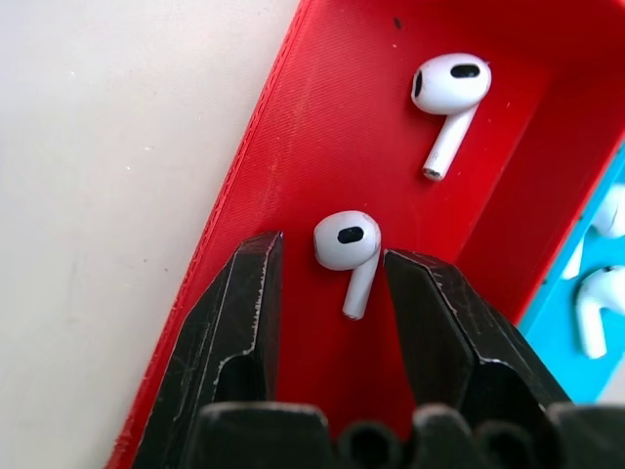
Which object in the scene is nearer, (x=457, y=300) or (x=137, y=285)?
(x=457, y=300)

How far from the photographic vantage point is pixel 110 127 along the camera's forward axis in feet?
0.31

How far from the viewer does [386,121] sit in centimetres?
10.2

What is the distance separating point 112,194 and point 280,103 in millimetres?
48

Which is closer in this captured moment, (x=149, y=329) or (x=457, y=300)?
(x=457, y=300)

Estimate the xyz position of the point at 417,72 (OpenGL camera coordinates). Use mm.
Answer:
(28, 41, -98)

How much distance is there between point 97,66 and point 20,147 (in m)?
0.03

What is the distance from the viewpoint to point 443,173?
10.1 centimetres

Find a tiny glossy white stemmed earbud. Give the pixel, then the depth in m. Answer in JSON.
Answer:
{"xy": [350, 256], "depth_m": 0.098}

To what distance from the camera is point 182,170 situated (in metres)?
0.10

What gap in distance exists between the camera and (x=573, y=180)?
8.9 cm

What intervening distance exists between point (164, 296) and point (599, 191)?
108 millimetres

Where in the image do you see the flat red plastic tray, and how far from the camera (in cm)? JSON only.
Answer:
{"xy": [293, 107], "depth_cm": 9.8}

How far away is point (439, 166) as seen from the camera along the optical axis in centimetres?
10.0

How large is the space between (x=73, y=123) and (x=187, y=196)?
0.03 m

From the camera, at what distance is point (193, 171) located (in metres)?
0.10

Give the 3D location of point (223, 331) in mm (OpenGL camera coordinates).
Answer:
(-14, -16, -62)

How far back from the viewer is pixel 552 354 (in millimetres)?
121
